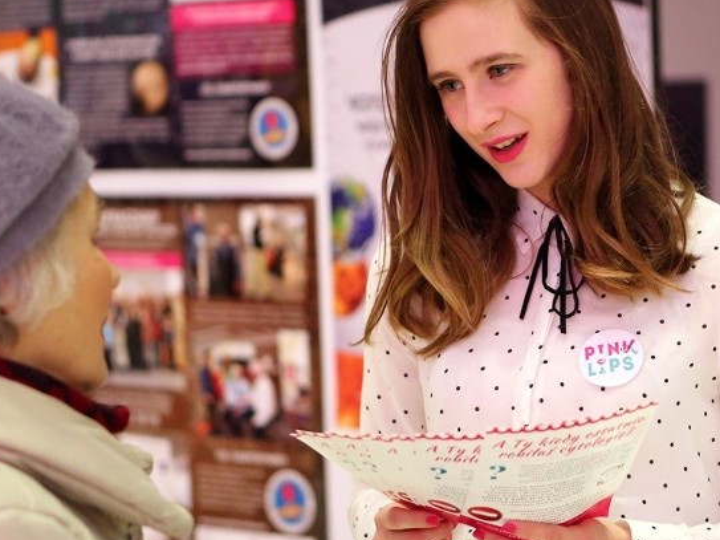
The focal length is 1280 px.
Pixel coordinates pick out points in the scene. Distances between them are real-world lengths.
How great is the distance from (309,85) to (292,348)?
784 mm

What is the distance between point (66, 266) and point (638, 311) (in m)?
0.91

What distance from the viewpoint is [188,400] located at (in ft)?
13.3

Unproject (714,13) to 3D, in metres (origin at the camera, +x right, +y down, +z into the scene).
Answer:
(0.84, -0.61, 3.02)

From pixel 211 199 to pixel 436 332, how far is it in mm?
1940

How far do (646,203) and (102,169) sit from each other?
8.06 ft

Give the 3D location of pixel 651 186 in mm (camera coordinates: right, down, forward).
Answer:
(465, -133, 2036)

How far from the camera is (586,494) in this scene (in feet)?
5.62

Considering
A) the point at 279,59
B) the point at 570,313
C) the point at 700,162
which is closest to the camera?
the point at 570,313

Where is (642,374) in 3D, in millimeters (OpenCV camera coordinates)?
(430, 159, 1940)

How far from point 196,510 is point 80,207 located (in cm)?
262

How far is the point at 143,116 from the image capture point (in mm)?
4033

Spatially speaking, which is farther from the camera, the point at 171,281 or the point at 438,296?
the point at 171,281

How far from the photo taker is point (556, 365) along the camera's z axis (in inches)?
79.0

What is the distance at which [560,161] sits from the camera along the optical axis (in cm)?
207

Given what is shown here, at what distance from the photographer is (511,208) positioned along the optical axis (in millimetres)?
2189

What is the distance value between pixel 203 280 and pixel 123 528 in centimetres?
237

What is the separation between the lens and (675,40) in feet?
10.3

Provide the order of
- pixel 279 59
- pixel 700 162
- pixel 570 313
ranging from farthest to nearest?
pixel 279 59 → pixel 700 162 → pixel 570 313

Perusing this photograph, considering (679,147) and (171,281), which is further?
(171,281)

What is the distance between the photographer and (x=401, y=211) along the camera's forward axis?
2209 mm

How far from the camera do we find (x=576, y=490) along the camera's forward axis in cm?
170
